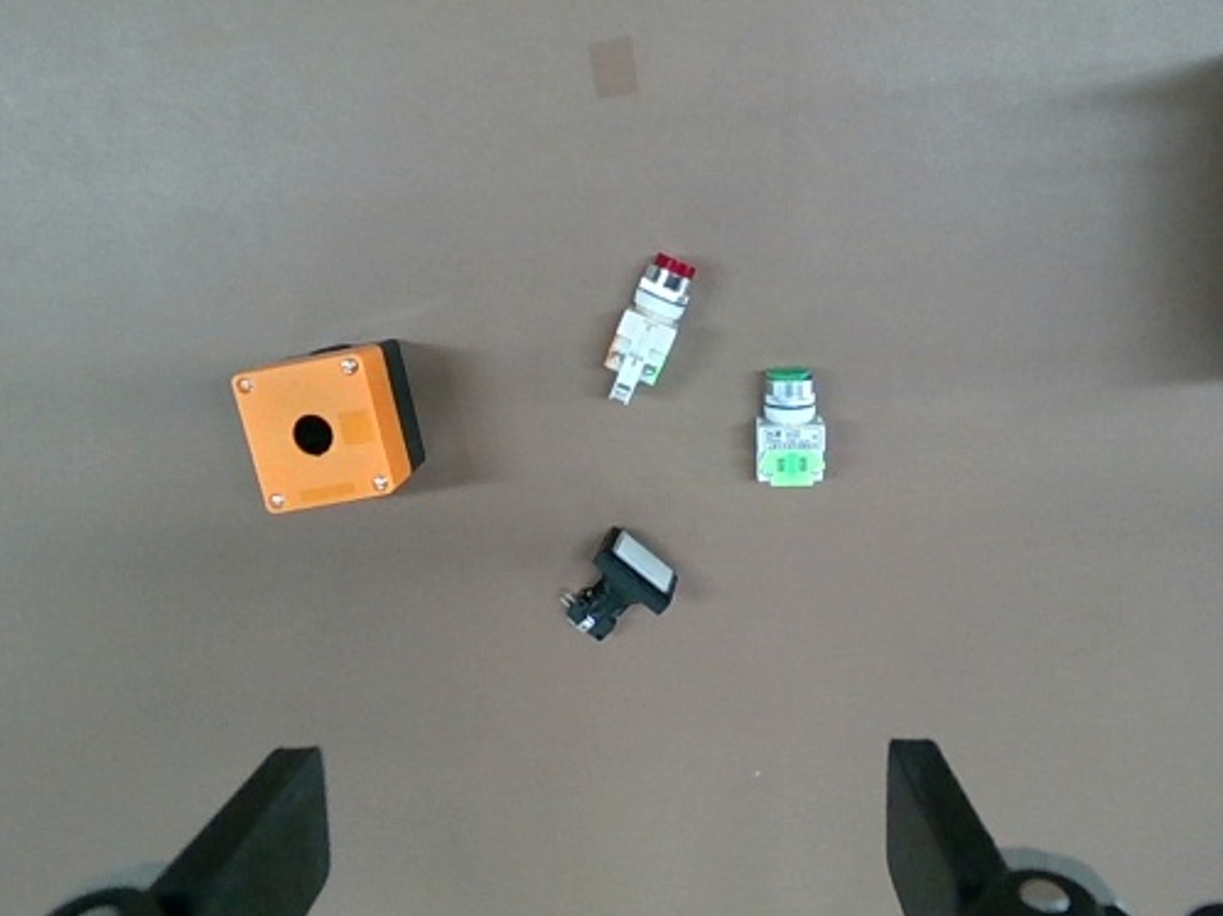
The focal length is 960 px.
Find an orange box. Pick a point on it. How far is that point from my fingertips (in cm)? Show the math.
Where the fingertips would meet: pixel (613, 765), depth ≈ 16.4 cm
Orange box: pixel (330, 421), depth ≈ 49.9 cm
Forward = object depth - fingertip depth = 49.9 - 16.4 = 33.5 cm
Right of the fingertips ≈ -17.0 cm
Down from the fingertips ≈ -5.4 cm
Straight-line distance = √(forward² + right² + down²) = √(33.5² + (-17.0)² + (-5.4)²) = 38.0 cm
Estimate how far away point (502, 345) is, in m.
0.552
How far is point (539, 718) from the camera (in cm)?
59.9
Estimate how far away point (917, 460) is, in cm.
55.9
